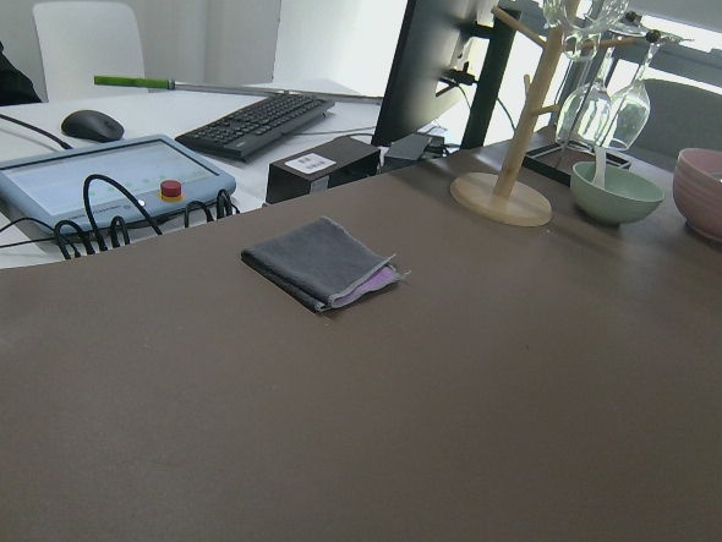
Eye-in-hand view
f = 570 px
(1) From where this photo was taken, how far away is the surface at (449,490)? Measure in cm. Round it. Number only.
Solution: 39
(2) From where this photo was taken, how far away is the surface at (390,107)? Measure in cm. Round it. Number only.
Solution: 82
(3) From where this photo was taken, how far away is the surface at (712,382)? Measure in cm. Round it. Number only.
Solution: 56
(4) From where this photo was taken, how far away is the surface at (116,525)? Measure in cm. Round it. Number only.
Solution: 32
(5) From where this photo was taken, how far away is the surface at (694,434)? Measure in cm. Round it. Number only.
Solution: 49
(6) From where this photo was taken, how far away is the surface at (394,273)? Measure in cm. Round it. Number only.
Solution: 60
